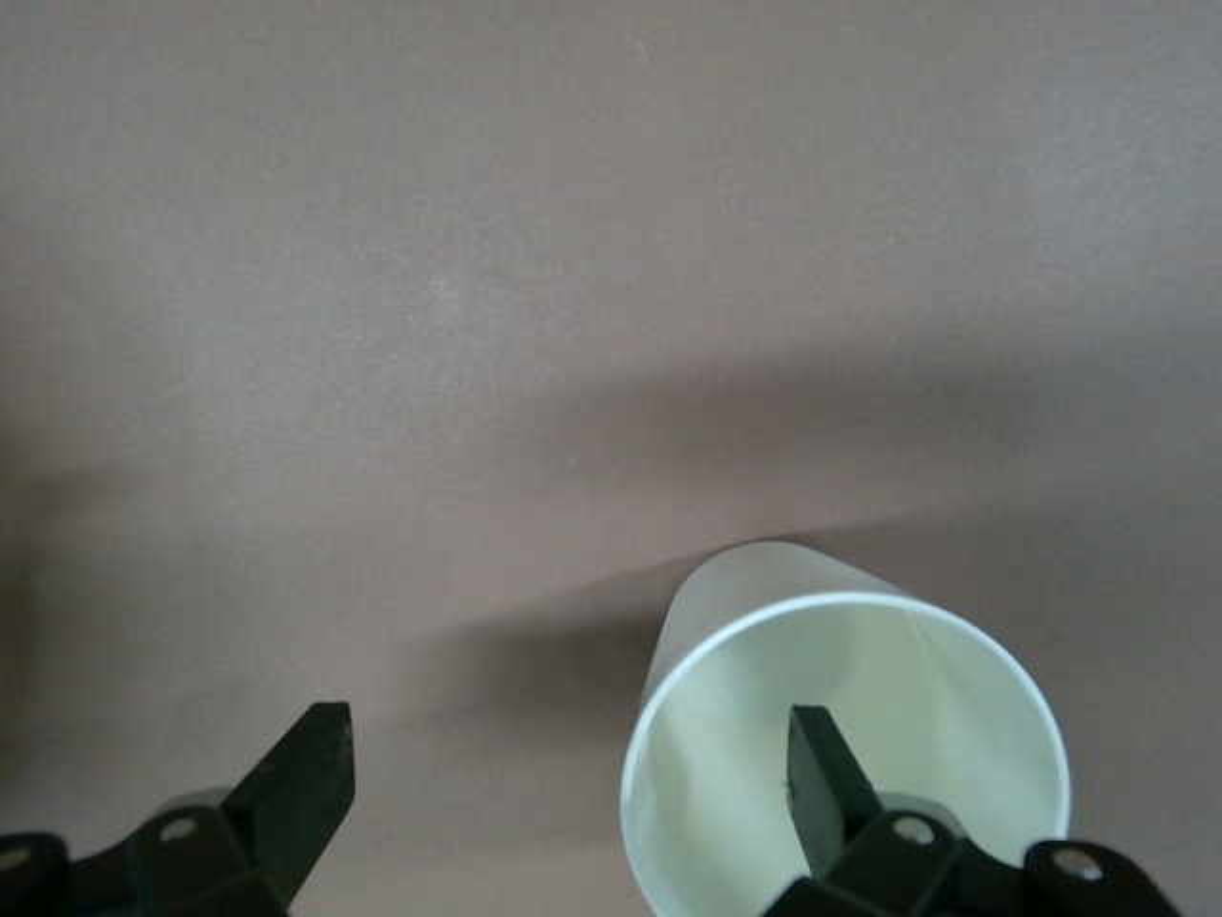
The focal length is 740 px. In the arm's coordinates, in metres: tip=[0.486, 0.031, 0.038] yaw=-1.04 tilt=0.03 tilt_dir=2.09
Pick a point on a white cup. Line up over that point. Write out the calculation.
White cup: pixel (718, 763)
Spot straight below the gripper: (586, 669)
Error right in the picture ~ 0.036 m
Error up in the picture ~ -0.020 m
Picture right, in the arm's axes = (cos(yaw), sin(yaw)) = (cos(-1.04), sin(-1.04)) = (0.506, -0.862)
Picture up, in the arm's axes = (-sin(yaw), cos(yaw)) = (0.862, 0.506)
Move = error right * picture right + error up * picture up = 0.036 * (0.506, -0.862) + (-0.020) * (0.862, 0.506) = (0.001, -0.041) m
Target = tip + move = (0.486, 0.031) + (0.001, -0.041) = (0.487, -0.010) m
Distance to move = sqrt(0.001**2 + (-0.041)**2) = 0.041 m
Lined up already (within 0.02 m)? 0.041 >= 0.02, so no
